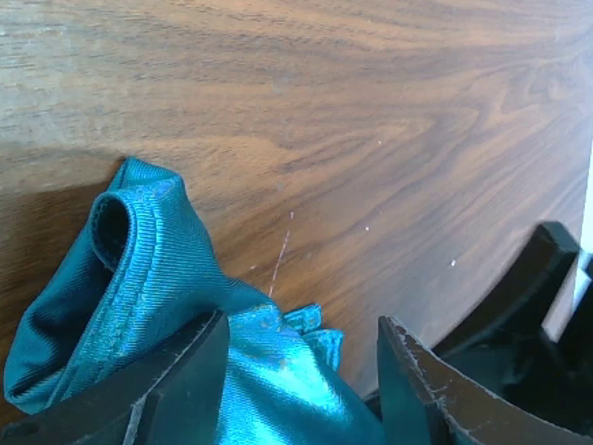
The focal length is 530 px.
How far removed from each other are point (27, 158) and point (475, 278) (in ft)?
0.967

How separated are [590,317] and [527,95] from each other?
225mm

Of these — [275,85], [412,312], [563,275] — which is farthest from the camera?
[412,312]

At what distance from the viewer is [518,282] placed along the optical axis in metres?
0.206

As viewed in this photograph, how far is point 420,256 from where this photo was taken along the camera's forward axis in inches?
10.97

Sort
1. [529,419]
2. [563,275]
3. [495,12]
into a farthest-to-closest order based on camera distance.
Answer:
1. [495,12]
2. [563,275]
3. [529,419]

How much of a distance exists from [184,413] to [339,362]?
131mm

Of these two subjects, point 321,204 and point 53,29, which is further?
point 321,204

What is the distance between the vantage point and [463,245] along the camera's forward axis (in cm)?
32.4

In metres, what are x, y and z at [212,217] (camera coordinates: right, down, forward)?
(-0.025, -0.002, 0.164)

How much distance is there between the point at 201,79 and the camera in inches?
6.00

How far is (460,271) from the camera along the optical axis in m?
0.326

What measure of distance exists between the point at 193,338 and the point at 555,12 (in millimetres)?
400

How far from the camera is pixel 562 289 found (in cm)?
19.9

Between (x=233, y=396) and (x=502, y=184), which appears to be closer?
(x=233, y=396)

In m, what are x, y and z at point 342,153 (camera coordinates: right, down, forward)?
(0.018, -0.027, 0.210)

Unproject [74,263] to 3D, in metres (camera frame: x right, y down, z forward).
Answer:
(-0.050, 0.009, 0.122)

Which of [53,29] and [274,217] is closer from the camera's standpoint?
[53,29]

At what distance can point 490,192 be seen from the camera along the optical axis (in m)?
0.346

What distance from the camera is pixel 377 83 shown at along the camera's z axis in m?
0.221

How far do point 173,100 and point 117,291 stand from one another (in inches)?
2.33

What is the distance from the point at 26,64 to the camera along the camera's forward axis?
117 millimetres

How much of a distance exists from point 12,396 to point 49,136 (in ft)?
0.186
